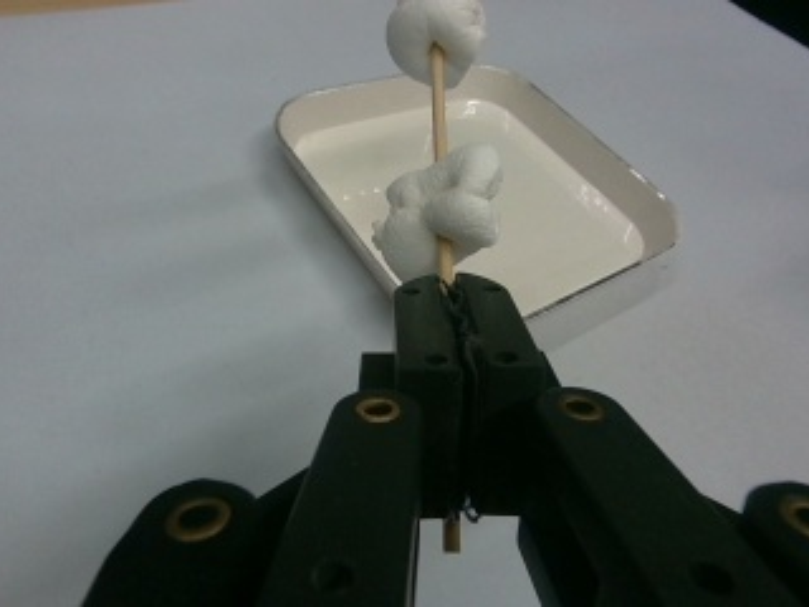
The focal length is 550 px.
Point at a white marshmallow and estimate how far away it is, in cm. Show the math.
Pixel: (423, 29)
Edge pixels: (388, 44), (479, 44)
Span in pixels = 479 - 388 = 91 px
True span: about 2.9 cm
Distance from the camera = focal length * true span / span in pixels = 550 * 2.9 / 91 = 17.5 cm
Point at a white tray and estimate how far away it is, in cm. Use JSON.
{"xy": [590, 223], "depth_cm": 26.2}
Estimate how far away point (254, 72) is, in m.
0.29
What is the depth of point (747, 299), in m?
0.25
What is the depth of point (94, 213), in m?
0.21
